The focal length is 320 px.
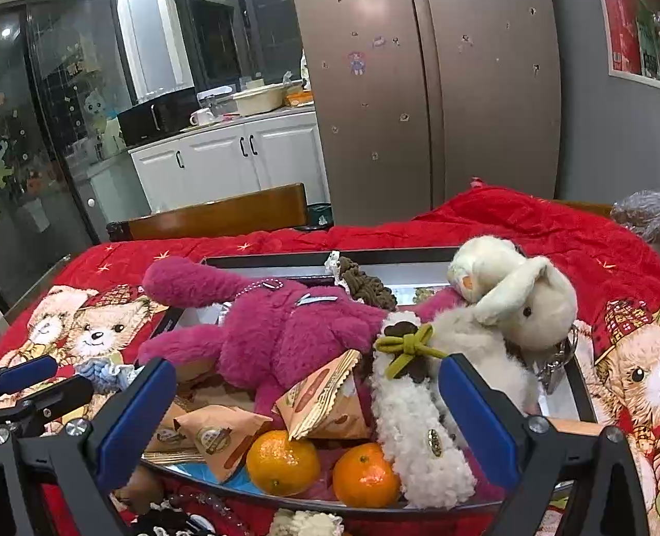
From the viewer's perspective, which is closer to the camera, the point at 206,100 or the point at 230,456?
the point at 230,456

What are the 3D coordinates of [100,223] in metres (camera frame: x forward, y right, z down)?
(1.610, -1.444, -0.280)

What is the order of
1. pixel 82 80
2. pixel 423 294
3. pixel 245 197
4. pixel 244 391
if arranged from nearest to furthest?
pixel 244 391, pixel 423 294, pixel 245 197, pixel 82 80

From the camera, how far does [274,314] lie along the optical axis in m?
0.20

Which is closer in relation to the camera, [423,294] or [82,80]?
[423,294]

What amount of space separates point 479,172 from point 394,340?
1.05 meters

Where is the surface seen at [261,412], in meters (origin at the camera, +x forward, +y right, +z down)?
(0.171, -0.039, 0.085)

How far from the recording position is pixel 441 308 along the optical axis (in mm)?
203

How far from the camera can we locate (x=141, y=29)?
1456mm

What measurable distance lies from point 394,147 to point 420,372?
3.327 ft

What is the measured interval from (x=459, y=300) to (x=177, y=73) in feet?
7.43

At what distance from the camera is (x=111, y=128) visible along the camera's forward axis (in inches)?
63.62

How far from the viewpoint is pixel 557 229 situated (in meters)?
0.30

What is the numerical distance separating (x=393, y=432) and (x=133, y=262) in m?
0.44

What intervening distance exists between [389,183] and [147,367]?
3.654ft

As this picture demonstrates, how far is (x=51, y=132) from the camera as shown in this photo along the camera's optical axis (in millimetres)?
1134

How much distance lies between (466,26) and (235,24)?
1541 millimetres

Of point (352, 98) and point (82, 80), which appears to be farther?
point (82, 80)

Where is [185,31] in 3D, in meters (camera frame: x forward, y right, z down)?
(1.563, -0.957, -1.633)

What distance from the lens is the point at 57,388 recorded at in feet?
0.40

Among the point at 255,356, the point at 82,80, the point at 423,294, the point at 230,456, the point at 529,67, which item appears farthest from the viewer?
the point at 82,80

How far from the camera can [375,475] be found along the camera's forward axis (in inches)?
5.00

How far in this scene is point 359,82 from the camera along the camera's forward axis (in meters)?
0.92
